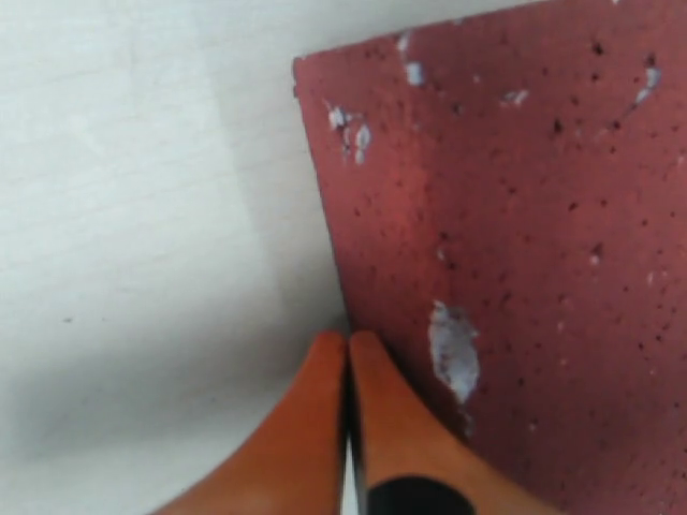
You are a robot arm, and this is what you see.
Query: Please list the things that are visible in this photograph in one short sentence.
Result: A red, speckled, flat-faced object, a pale surface and two orange gripper fingers are visible.
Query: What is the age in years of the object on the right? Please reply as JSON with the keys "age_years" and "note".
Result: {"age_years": null, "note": "The age cannot be determined from the photograph."}
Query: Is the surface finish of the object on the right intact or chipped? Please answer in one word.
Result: Chipped
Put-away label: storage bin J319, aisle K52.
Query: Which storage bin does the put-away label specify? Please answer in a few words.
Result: Storage bin J319
Query: Give the depth of the ragged white chip near column 455, row 349 relative to the camera.
Result: about 90 mm
